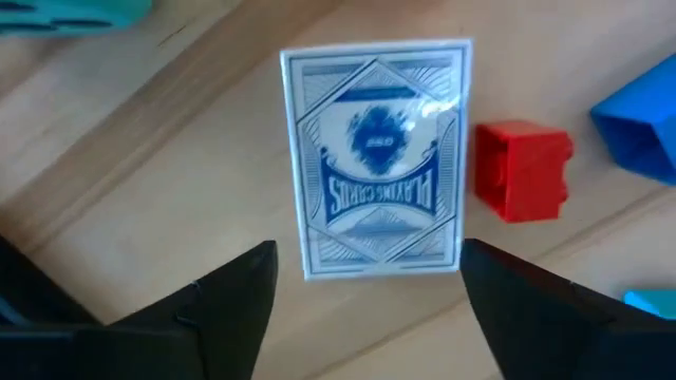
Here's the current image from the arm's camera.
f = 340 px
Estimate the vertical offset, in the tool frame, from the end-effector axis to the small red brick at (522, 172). Up: 2.2 centimeters
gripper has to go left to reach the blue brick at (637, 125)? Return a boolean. False
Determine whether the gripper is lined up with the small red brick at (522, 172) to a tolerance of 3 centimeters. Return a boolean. False
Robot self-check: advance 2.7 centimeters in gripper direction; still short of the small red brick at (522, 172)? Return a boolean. False
